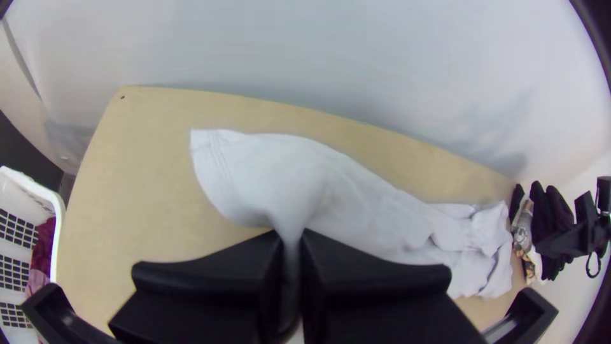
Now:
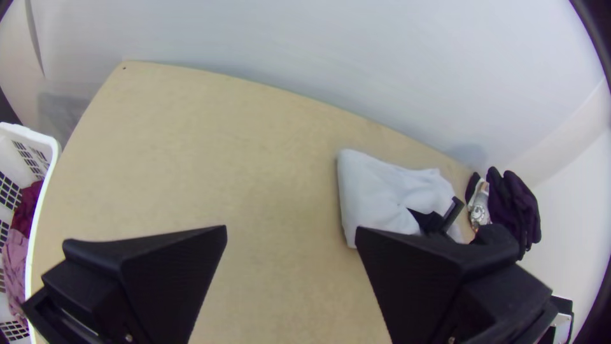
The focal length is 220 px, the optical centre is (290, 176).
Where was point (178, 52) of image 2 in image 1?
[184, 71]
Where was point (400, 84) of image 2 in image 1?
[455, 98]
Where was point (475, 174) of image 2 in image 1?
[518, 186]
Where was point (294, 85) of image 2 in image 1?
[334, 103]
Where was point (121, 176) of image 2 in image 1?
[134, 247]
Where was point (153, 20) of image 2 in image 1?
[145, 35]
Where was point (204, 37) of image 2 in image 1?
[214, 51]
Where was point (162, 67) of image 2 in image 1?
[167, 92]
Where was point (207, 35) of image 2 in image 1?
[217, 48]
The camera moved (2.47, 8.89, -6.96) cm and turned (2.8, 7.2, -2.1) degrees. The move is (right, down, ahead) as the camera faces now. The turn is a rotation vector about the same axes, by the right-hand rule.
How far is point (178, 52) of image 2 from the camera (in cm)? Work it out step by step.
Same point in image 1: (184, 71)
Lens distortion: too large to triangulate
Depth ~ 35.0 cm
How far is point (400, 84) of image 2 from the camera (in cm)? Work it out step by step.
Same point in image 1: (455, 98)
Lens distortion: too large to triangulate
Depth ~ 42.3 cm
